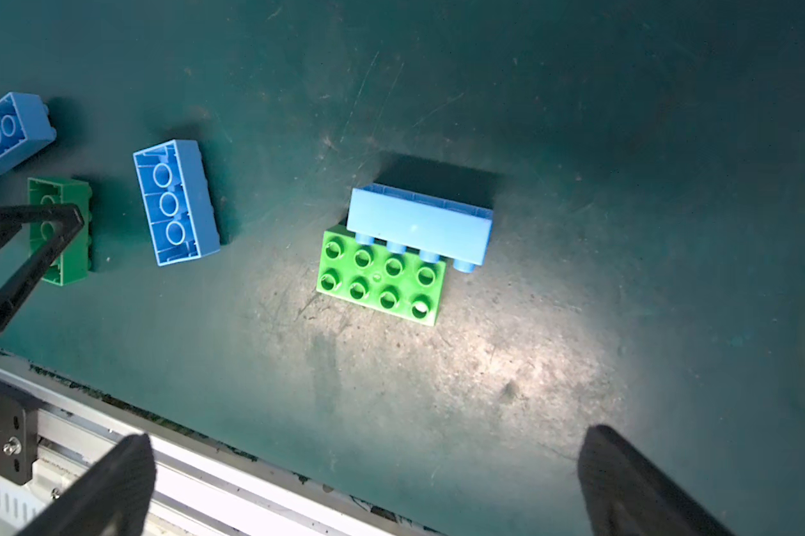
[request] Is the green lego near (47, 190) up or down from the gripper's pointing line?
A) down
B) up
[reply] A
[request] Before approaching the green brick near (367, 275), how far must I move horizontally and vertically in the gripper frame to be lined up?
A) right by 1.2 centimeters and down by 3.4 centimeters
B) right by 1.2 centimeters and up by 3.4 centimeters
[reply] A
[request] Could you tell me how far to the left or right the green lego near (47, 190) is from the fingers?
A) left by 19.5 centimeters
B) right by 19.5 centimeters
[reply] A
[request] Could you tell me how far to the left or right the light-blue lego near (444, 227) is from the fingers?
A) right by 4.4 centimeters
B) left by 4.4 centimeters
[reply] A
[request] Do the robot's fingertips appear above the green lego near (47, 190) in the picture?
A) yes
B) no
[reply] B
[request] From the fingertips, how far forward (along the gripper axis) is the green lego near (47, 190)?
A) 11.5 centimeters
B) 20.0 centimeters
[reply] B
